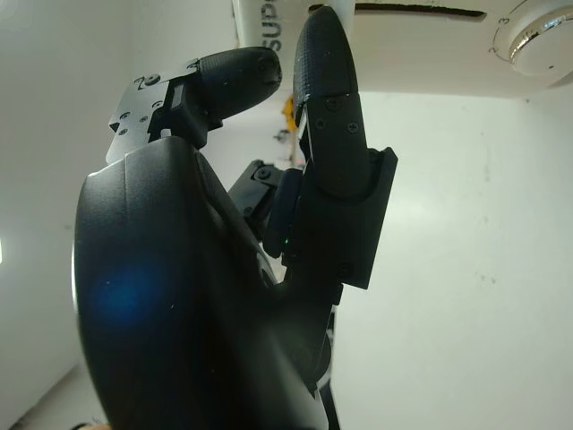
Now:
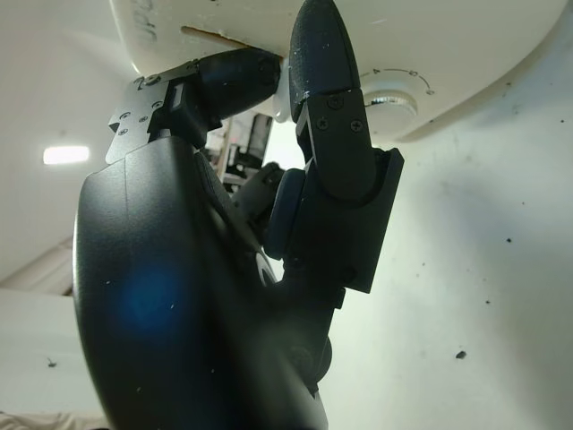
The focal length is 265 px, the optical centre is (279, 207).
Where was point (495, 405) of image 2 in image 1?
out of view
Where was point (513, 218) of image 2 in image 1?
out of view
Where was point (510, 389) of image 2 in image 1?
out of view
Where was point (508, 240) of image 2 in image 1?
out of view
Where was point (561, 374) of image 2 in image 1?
out of view
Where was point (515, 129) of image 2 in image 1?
out of view
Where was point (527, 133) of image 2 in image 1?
out of view
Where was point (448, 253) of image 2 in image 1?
out of view
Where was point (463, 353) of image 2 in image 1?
out of view
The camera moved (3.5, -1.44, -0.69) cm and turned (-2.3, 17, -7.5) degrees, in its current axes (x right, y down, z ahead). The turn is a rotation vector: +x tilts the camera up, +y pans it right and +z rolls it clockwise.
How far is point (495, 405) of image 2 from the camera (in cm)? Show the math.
Match in image 1: out of view, so can't triangulate
Depth by eye ≈ 10.4 cm
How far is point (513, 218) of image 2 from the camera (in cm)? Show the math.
Match in image 1: out of view, so can't triangulate
Depth by eye ≈ 10.8 cm
